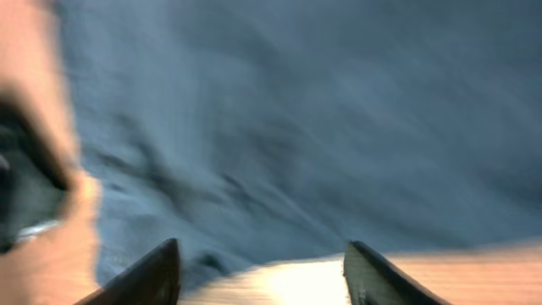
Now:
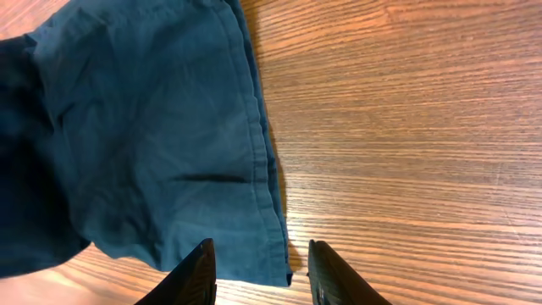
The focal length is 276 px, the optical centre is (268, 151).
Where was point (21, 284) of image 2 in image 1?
out of view
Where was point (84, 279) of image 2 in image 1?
out of view
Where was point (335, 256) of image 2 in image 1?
on the gripper
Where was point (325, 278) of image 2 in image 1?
on the gripper
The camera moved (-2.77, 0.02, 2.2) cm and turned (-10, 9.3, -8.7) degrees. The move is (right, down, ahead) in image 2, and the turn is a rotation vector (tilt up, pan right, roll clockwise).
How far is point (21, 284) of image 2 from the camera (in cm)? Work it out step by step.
In image 1: out of view, so can't triangulate
Depth by eye ≈ 51.5 cm
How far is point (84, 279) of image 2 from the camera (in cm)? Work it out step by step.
In image 1: out of view, so can't triangulate
Depth by eye ≈ 40.4 cm
